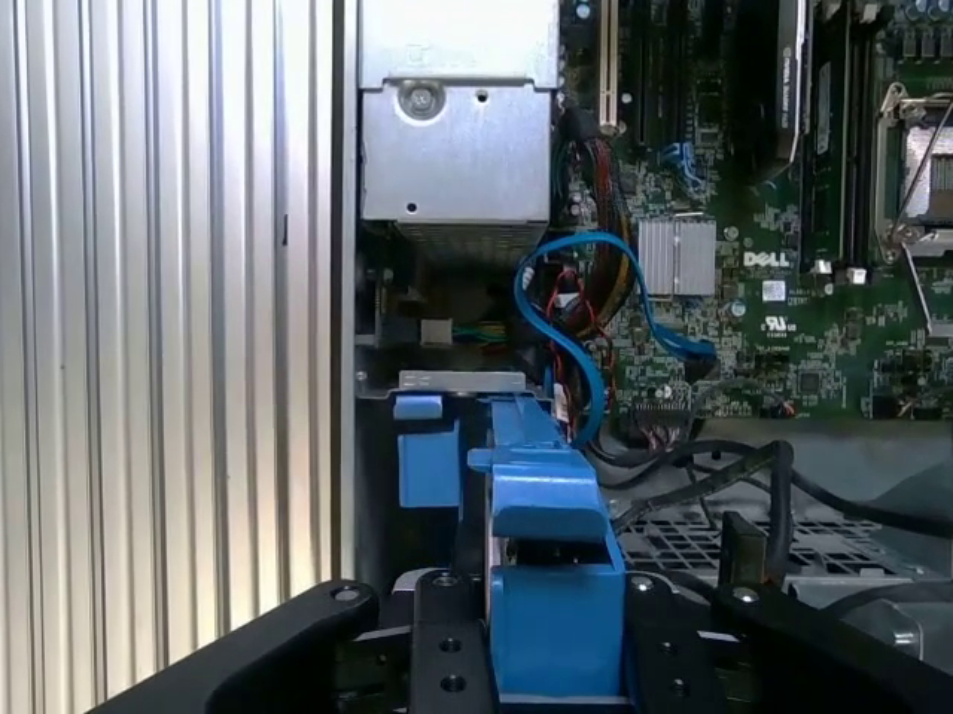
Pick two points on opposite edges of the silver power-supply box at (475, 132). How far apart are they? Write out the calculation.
Real span ≈ 6.2 cm
Opposite edges: (362, 132), (550, 132)
Span in the image = 550 - 362 = 188 px
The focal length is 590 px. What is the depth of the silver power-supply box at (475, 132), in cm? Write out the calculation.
Distance = focal length × real span / span in the image = 590 × 6.2 / 188 = 19.5 cm
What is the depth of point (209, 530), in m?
0.36
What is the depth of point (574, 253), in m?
0.31
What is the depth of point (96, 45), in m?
0.35
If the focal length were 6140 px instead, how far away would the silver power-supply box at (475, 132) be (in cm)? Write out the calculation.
Distance = focal length × real span / span in the image = 6140 × 6.2 / 188 = 202.5 cm
